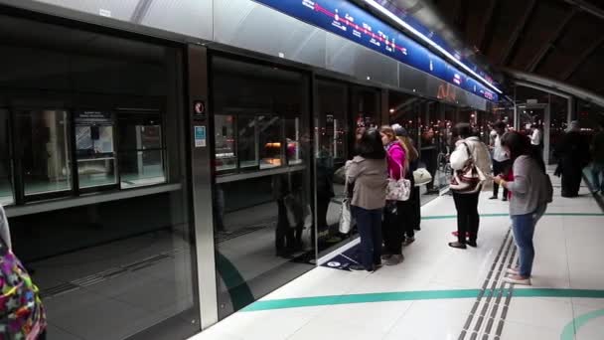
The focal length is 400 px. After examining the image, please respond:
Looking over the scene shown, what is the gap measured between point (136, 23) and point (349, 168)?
2237 mm

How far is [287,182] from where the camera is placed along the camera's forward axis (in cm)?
420

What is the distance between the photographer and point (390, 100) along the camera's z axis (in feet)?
18.8

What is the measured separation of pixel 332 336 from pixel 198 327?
0.91m

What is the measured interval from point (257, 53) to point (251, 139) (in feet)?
9.80

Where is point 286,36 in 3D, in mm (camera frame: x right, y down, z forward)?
(-122, -1057, 3162)

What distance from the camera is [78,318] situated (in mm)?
3086

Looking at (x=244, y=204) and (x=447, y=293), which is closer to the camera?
(x=447, y=293)

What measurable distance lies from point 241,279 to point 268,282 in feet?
0.78

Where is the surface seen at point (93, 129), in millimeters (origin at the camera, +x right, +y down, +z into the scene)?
(-2891, -559, 5555)

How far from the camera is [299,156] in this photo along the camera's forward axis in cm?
418

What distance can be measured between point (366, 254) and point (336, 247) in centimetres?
78

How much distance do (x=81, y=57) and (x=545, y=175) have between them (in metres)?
6.20

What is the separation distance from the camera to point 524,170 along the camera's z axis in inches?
128

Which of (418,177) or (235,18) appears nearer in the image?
(235,18)

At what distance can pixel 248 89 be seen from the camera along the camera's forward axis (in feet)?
20.5

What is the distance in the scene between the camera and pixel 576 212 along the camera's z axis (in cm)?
636

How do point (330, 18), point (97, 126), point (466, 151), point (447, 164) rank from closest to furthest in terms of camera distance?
1. point (330, 18)
2. point (466, 151)
3. point (97, 126)
4. point (447, 164)

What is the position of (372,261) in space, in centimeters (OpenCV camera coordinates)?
(67, 88, 382)

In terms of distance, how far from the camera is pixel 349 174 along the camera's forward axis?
3680mm

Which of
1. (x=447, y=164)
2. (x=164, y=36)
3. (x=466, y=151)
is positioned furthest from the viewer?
(x=447, y=164)

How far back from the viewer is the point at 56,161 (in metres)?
5.56

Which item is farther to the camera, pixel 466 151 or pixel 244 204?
pixel 244 204
